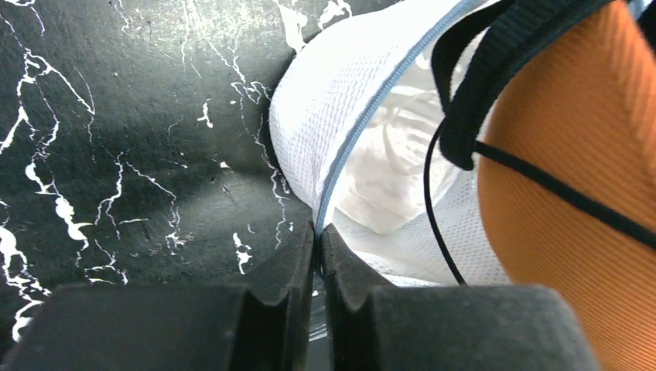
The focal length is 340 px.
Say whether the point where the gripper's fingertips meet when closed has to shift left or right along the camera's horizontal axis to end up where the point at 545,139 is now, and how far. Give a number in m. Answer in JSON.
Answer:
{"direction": "right", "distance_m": 0.073}

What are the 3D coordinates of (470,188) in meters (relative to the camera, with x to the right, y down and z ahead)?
(0.098, 0.000, 0.219)

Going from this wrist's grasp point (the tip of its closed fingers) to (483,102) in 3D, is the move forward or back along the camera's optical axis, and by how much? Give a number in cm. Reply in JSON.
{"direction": "back", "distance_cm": 4.4}

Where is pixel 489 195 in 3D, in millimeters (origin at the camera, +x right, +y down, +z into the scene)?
(67, 3, 132)

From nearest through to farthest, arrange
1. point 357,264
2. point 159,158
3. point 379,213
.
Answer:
point 357,264 < point 159,158 < point 379,213

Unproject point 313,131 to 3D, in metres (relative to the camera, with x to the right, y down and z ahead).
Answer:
(-0.004, -0.026, 0.150)

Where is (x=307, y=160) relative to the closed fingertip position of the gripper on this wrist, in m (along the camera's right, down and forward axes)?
(-0.004, -0.031, 0.006)

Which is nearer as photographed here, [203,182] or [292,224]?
[203,182]

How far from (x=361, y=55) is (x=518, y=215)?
0.287 feet

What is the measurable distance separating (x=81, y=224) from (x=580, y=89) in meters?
0.253

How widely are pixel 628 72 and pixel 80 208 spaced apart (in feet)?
0.849

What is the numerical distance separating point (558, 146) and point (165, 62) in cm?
20.4

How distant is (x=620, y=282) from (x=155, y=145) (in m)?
0.230

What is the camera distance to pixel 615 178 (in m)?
0.089

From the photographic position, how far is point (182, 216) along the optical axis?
9.01 inches

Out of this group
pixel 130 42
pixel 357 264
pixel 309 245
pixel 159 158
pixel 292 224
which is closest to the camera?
pixel 357 264

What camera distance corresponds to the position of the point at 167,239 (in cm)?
22.9

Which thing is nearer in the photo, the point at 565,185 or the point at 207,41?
the point at 565,185

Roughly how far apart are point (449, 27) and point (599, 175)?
6.8 centimetres

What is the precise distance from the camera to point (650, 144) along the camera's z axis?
8.2 cm

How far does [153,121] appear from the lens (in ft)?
0.677

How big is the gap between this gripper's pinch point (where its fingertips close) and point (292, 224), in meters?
0.119

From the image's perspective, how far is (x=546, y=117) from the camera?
10.3 cm

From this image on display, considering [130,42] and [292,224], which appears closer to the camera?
[130,42]

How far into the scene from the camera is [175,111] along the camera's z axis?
21.0cm

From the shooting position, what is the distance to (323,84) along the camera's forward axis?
0.519 feet

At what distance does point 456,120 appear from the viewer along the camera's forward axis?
11.4 centimetres
